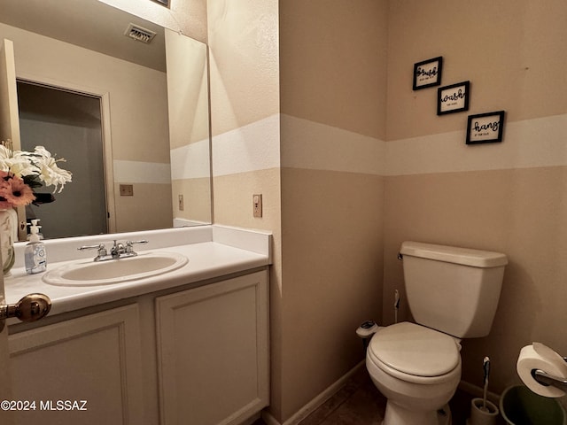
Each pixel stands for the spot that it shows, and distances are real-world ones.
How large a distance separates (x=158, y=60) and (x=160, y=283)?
4.02 ft

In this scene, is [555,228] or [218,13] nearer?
[555,228]

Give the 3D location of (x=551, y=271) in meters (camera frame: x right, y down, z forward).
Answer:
(1.21, 0.27, 1.19)

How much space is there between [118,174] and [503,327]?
208 cm

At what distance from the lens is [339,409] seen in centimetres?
134

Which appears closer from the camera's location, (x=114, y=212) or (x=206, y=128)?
(x=114, y=212)

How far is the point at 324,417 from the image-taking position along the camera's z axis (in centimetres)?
129

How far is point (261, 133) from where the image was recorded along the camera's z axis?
120 centimetres

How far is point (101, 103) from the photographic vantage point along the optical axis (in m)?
1.25

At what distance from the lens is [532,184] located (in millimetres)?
1211

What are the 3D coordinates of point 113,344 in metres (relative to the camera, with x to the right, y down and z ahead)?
(-0.53, 0.41, 0.81)

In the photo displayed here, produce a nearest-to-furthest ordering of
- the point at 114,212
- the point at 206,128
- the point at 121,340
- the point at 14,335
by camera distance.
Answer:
the point at 14,335
the point at 121,340
the point at 114,212
the point at 206,128

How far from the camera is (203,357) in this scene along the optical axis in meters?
1.02

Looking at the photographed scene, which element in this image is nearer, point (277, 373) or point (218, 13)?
point (277, 373)

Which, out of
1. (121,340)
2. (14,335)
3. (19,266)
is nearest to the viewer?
(14,335)

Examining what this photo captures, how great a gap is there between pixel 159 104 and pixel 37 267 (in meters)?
0.96

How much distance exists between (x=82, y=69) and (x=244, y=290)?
123 cm

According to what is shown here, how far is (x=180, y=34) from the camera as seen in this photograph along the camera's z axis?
1.44m

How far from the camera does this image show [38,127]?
1.09 meters

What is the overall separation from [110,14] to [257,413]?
6.63ft

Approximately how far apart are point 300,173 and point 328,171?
198mm

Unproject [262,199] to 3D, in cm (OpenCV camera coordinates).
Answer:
(-10, -6, 122)

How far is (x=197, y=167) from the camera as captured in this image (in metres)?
1.58
